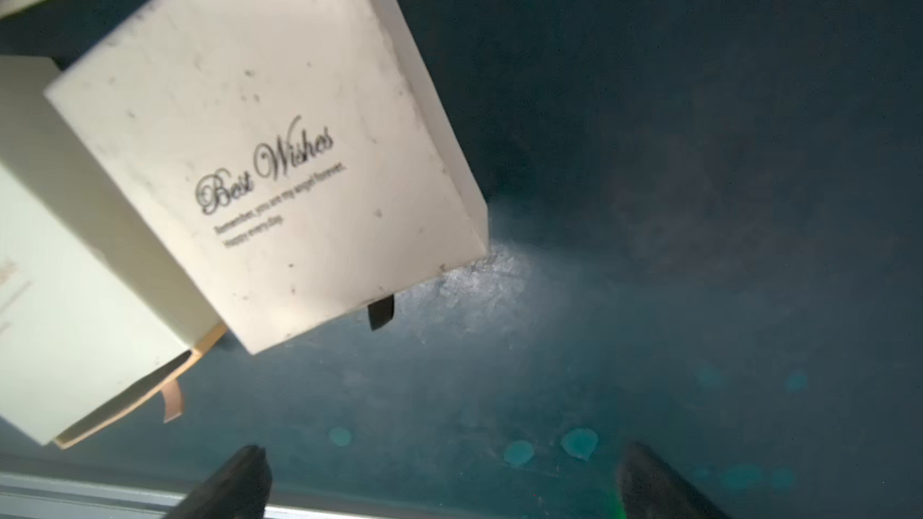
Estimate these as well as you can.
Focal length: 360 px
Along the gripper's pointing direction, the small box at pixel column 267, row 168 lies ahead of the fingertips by 2 cm.
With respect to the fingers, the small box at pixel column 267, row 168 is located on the left.
